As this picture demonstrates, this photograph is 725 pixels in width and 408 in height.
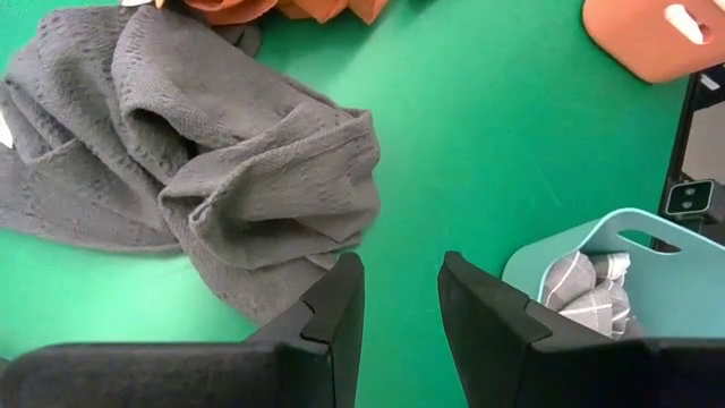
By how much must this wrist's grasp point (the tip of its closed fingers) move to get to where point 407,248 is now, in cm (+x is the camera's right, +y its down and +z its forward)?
(2.9, 2.0, 23.9)

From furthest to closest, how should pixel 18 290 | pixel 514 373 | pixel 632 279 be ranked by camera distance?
1. pixel 632 279
2. pixel 18 290
3. pixel 514 373

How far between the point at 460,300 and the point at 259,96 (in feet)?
0.905

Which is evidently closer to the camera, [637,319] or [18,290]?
[18,290]

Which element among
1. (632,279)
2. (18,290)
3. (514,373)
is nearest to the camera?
(514,373)

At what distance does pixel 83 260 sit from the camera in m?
0.274

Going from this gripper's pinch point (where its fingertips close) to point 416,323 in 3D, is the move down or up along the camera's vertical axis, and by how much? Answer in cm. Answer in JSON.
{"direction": "down", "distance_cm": 8.8}

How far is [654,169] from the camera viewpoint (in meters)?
0.459

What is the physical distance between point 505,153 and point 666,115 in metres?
0.271

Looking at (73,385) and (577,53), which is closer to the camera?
(73,385)

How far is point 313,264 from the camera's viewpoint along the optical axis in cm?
29.3

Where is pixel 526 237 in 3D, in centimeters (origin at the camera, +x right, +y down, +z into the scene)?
(17.0, 3.2, 38.8)

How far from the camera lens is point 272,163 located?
207 mm

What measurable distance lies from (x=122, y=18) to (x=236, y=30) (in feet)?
0.299

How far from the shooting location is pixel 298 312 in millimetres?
68

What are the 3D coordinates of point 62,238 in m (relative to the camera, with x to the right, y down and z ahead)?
(-0.223, 0.023, 0.267)

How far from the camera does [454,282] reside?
0.088 metres

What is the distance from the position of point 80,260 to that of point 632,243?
45.2 centimetres

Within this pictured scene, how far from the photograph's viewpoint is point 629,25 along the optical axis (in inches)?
16.87

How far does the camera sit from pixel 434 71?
392mm

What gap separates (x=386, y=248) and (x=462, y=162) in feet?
0.407

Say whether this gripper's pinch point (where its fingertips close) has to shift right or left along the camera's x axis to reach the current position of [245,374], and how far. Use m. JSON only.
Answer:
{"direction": "left", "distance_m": 0.022}

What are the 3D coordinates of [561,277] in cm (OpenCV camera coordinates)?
(16.1, 5.7, 30.0)

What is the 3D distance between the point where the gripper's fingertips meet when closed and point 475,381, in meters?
0.039

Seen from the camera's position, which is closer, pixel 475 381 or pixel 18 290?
pixel 475 381

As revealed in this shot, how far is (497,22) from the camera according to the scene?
0.430m

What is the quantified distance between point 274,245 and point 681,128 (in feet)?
1.817
